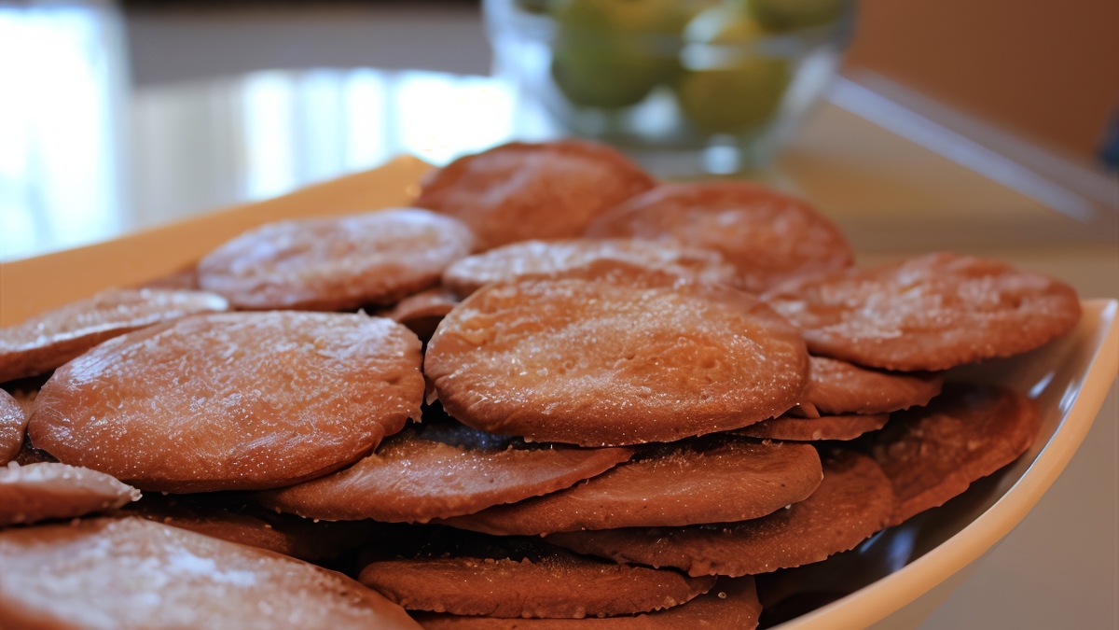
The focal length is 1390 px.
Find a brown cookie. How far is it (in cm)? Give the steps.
Location: (231, 398)
Endpoints: (30, 425), (420, 378)
Size in pixels = sqrt((420 - 30)**2 + (425 - 378)**2) = 393 px
Real size ~ 7.2 cm
Distance from the camera = focal length * real size / size in pixels = 1390 * 7.2 / 393 = 25.5 cm
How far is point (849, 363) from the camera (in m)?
0.273
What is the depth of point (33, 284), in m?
0.327
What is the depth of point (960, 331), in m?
0.279
